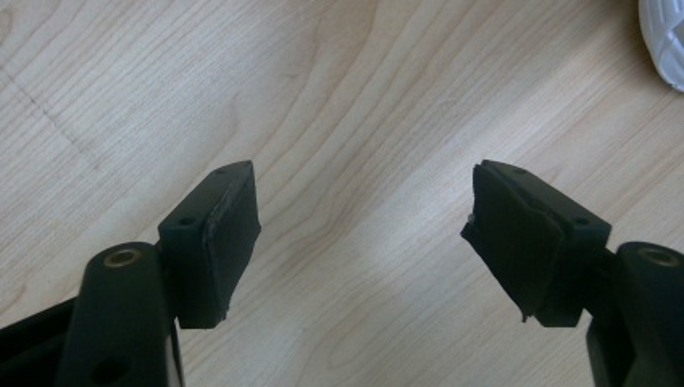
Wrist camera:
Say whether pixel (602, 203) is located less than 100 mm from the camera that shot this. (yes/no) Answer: No.
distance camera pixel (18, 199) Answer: 16.3 cm.
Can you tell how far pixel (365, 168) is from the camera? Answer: 17.2 cm.
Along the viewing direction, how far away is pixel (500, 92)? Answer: 17.3 cm.
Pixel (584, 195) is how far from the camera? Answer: 17.9 cm.
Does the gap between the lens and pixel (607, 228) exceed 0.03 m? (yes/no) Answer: Yes.
